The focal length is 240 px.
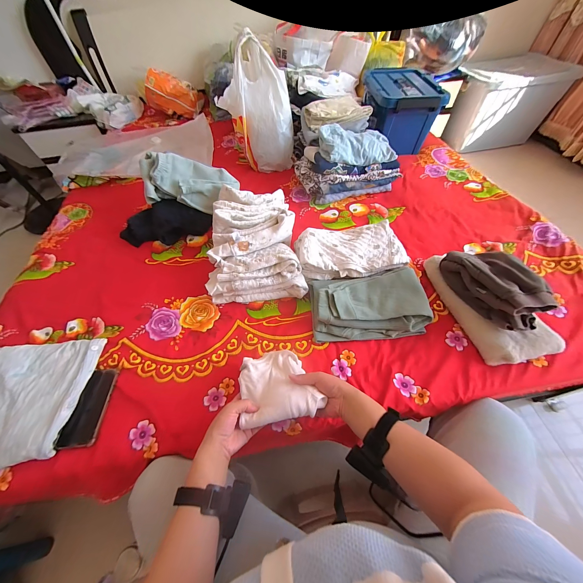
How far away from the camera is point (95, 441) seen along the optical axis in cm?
49.9

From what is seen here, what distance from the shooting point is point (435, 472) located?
0.322 metres

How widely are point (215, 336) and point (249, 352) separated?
0.345 feet

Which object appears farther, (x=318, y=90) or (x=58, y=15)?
(x=58, y=15)

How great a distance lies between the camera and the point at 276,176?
3.569 ft

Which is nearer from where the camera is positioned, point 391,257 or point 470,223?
point 391,257

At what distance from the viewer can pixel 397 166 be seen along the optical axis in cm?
90.0

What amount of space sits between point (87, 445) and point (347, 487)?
2.125ft

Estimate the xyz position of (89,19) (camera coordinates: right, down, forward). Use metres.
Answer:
(-1.089, -1.464, 1.320)

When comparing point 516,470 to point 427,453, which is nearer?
point 427,453

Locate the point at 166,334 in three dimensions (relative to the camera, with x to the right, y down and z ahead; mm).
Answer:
(-332, 114, 652)

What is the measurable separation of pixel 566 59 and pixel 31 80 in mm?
3409

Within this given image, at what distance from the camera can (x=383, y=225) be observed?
72.1cm

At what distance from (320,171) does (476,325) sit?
0.652 metres

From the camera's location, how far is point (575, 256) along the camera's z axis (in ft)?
2.367

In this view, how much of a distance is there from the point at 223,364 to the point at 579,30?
294.8cm

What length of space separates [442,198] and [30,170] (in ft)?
8.303

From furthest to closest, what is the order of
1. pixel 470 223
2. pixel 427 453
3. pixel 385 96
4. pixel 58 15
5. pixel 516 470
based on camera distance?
1. pixel 58 15
2. pixel 385 96
3. pixel 470 223
4. pixel 516 470
5. pixel 427 453

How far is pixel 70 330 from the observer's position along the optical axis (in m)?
0.662

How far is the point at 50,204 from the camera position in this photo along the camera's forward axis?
1564 mm

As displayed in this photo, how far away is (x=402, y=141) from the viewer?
1106 millimetres

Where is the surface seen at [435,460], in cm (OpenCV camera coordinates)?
(19.4, 22.6, 32.9)

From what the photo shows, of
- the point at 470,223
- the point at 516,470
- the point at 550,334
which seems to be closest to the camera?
the point at 516,470
